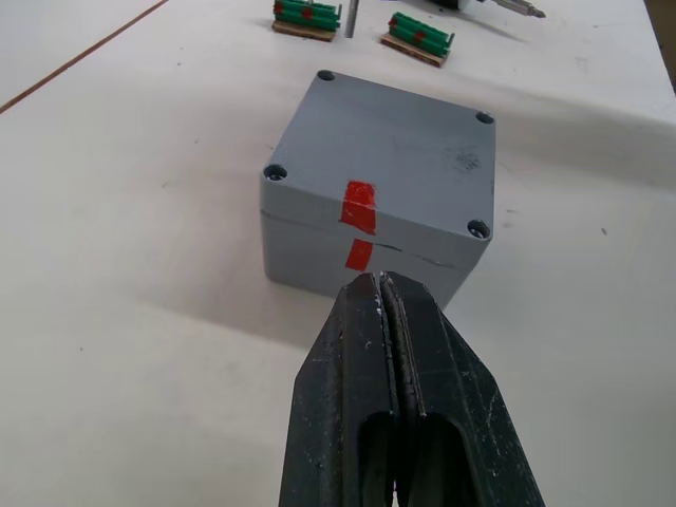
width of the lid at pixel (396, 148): 7 cm.
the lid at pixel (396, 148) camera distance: 15 cm.
